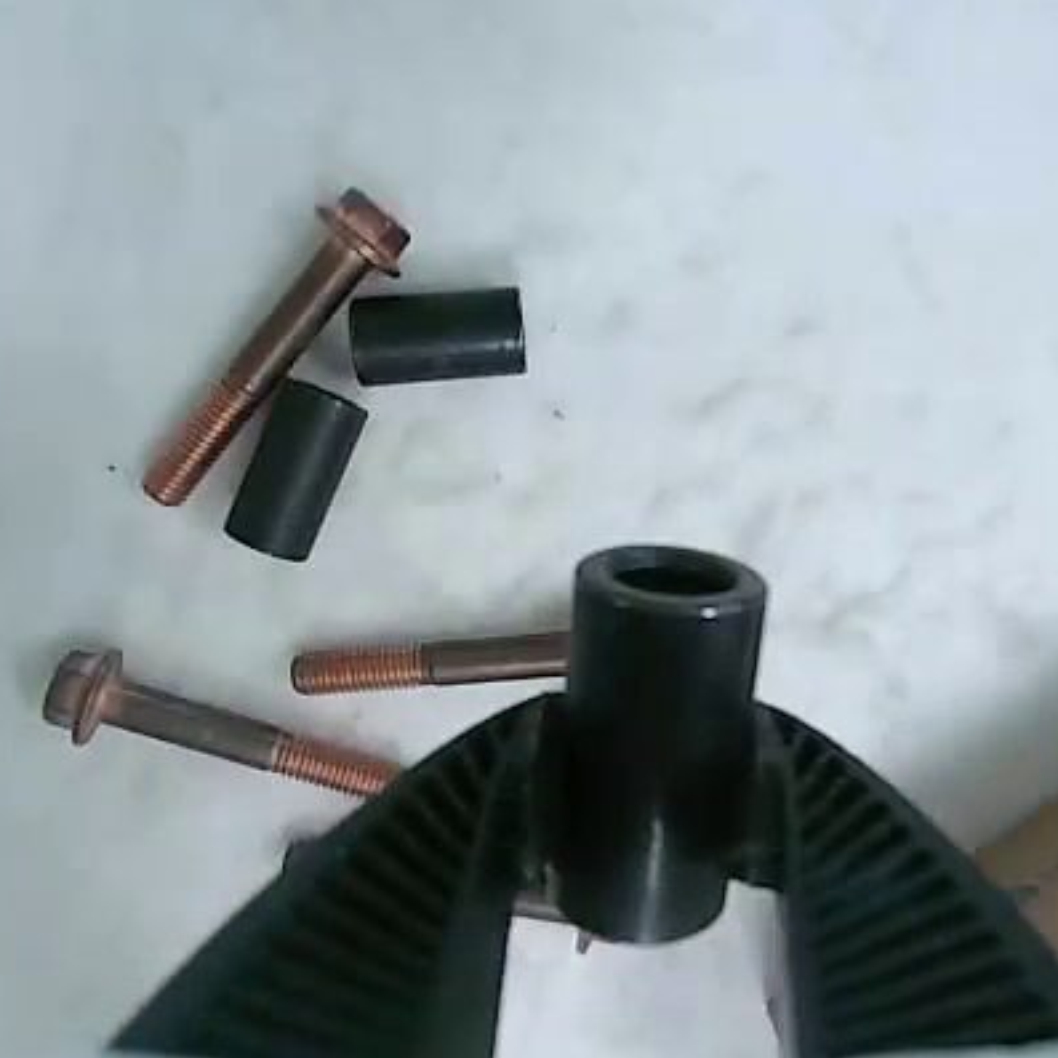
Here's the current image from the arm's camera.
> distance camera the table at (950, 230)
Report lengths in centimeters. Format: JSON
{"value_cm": 26.0}
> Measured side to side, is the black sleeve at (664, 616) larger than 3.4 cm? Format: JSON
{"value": false}
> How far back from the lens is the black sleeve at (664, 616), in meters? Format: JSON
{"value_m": 0.119}
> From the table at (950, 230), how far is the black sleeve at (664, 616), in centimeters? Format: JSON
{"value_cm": 17.1}
